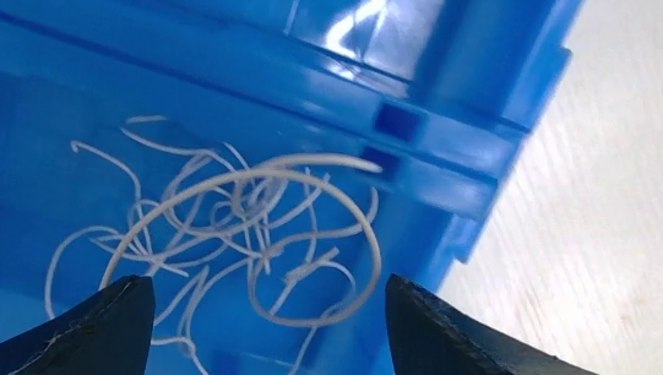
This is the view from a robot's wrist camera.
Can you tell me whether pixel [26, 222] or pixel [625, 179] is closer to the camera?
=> pixel [26, 222]
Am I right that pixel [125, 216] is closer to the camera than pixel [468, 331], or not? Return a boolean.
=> false
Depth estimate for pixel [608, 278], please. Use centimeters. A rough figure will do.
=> 28
